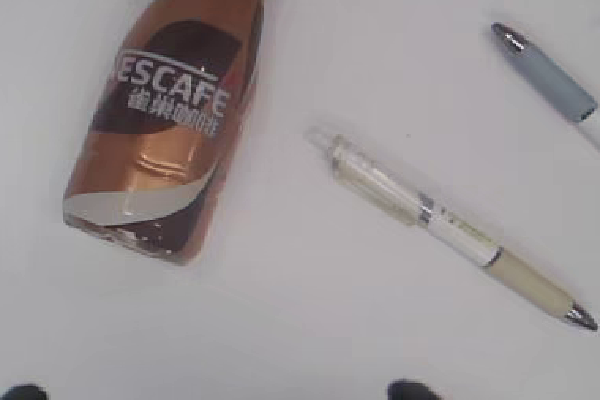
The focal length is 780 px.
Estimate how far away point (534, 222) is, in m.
0.349
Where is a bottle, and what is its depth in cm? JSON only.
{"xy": [160, 146], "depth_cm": 28.6}
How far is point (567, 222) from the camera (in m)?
0.349
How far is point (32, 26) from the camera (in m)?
0.346
